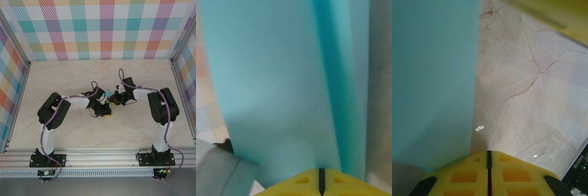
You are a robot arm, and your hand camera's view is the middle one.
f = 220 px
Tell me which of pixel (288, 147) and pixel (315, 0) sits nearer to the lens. Pixel (315, 0)
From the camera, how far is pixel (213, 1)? 0.085 metres
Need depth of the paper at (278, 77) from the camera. 0.086 metres
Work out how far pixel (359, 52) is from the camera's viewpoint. 0.075 metres
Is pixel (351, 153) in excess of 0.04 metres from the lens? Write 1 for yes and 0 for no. 1
